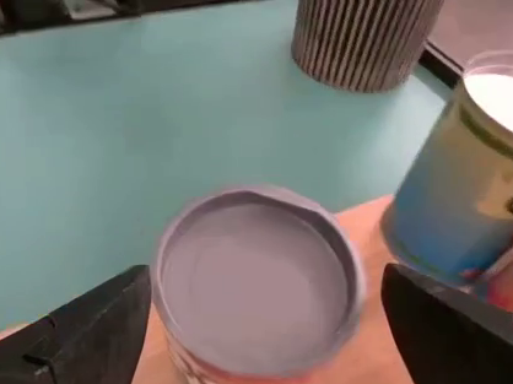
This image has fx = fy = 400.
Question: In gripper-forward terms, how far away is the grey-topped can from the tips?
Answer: 6 mm.

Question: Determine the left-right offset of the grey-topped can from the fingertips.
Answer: 6 mm left.

